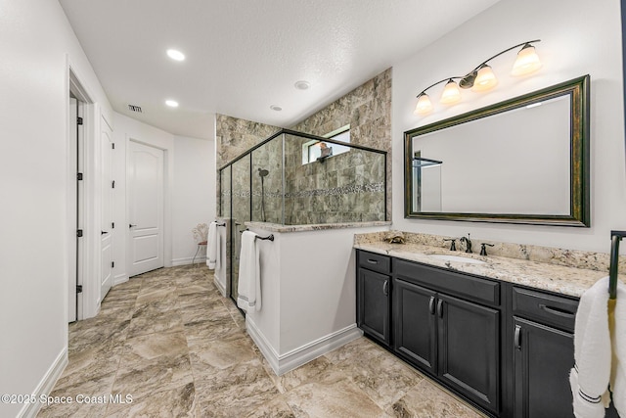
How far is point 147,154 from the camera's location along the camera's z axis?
4.35 m

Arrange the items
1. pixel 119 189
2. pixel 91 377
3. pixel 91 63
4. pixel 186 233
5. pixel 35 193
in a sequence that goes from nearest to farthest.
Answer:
pixel 35 193
pixel 91 377
pixel 91 63
pixel 119 189
pixel 186 233

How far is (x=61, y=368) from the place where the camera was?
1.73 metres

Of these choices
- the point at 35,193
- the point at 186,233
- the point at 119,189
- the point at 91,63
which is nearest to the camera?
the point at 35,193

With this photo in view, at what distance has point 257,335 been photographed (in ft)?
6.98

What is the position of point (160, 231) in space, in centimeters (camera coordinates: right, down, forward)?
(-303, 45, 466)

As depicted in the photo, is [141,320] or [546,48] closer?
[546,48]

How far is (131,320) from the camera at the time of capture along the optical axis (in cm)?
254

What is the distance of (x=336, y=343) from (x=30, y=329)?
6.73 ft

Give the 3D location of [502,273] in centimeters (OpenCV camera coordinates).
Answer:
(105, 36, 130)

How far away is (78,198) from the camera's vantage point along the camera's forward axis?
8.19 ft

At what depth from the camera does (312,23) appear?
6.33 ft

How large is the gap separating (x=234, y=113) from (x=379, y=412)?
393cm

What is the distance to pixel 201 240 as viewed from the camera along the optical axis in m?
5.09

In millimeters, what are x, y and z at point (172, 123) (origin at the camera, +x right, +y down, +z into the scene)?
(-2507, -1520, 4180)

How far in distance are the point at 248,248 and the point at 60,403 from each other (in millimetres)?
1474

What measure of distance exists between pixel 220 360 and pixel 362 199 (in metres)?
2.05

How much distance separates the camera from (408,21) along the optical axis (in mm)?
1905

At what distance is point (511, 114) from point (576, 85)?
0.33 metres

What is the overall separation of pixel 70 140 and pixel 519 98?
13.4ft

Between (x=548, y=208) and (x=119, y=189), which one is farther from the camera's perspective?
(x=119, y=189)

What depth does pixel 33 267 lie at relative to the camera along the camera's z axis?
141cm
